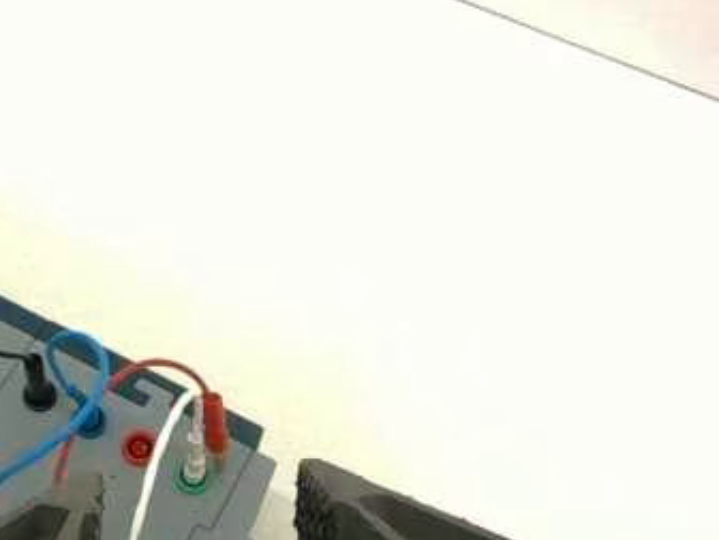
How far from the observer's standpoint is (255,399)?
17.49 inches

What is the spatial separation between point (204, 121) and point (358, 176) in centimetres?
9.5

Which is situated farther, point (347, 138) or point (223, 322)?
point (347, 138)

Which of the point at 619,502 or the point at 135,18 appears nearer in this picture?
the point at 619,502

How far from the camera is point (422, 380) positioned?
46.9cm

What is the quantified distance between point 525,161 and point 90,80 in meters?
0.256

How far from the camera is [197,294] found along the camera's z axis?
0.469 metres

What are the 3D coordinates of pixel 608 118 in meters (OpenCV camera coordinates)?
(0.139, -0.087, 0.590)

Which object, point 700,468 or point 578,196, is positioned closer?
point 700,468

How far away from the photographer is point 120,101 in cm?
53.0

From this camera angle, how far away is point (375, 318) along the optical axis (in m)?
0.483

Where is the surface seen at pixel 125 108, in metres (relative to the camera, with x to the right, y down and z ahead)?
(-0.137, -0.096, 0.527)

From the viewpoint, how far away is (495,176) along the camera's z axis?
0.549 metres

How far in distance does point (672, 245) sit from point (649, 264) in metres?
0.020

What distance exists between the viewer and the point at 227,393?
44.3cm

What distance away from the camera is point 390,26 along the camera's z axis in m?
0.601

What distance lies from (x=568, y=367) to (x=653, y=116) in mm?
187

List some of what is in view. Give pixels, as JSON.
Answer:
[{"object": "white wire", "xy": [142, 500]}]
